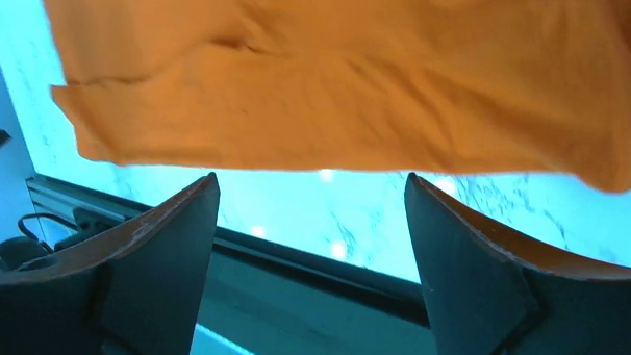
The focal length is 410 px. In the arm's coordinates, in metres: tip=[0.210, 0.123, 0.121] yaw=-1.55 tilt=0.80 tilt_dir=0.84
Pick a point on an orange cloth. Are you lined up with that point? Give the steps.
Orange cloth: at (362, 23)
Going straight down, the gripper lands at: (432, 107)
Offset right in the image ≈ -0.048 m
Offset up in the image ≈ 0.046 m
Image right, in the arm's axes = (cos(yaw), sin(yaw)) = (cos(-1.55), sin(-1.55)) = (0.021, -1.000)
Image up, in the arm's axes = (-sin(yaw), cos(yaw)) = (1.000, 0.021)
Move = offset right × image right + offset up × image up = -0.048 × (0.021, -1.000) + 0.046 × (1.000, 0.021) = (0.045, 0.049) m
New position = tip + move = (0.210, 0.123) + (0.045, 0.049) = (0.255, 0.172) m
Distance to move = √(0.045² + 0.049²) = 0.067 m
Lined up (within 0.02 m)? 0.067 ≥ 0.02, so no
